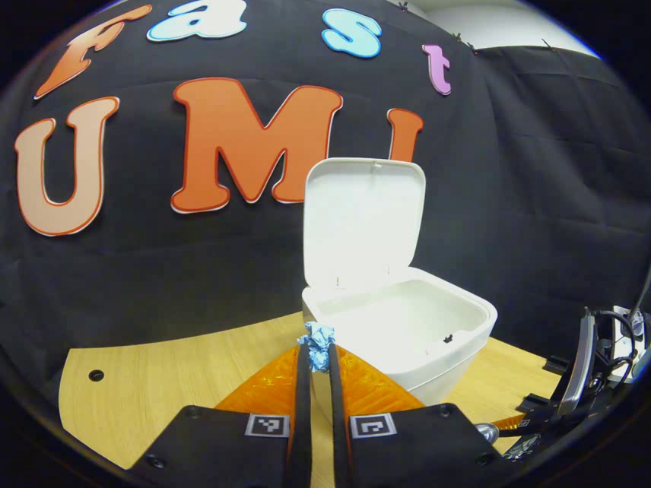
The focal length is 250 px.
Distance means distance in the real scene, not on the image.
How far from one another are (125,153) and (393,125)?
653 mm

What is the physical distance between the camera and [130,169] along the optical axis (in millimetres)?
315

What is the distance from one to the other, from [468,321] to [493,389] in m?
0.309

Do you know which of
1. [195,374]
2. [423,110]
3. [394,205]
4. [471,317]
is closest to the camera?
[471,317]

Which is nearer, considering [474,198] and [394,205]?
[394,205]

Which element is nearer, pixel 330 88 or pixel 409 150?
pixel 330 88

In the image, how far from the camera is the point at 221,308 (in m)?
0.526

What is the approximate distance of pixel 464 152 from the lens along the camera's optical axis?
715 millimetres

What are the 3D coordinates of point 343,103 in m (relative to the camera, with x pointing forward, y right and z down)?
(0.495, 0.046, -0.382)

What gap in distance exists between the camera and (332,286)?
13.09 inches

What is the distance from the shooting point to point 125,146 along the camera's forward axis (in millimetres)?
292

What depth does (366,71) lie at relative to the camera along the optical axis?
49.1cm

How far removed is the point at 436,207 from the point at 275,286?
23.26 inches

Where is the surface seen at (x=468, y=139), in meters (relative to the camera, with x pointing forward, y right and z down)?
(0.702, 0.524, -0.431)

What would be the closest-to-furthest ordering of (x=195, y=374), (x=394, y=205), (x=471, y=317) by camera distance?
(x=471, y=317)
(x=394, y=205)
(x=195, y=374)

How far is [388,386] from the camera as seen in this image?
8.7 centimetres

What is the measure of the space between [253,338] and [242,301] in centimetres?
12.3

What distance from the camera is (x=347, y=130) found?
528 mm

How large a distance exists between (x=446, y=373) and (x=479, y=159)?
837 mm

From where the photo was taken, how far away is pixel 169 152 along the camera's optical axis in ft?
1.142

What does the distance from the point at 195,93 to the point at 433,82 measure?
743mm

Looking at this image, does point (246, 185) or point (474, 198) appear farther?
point (474, 198)

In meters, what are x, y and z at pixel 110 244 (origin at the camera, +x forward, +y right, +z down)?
(0.334, -0.412, 0.000)
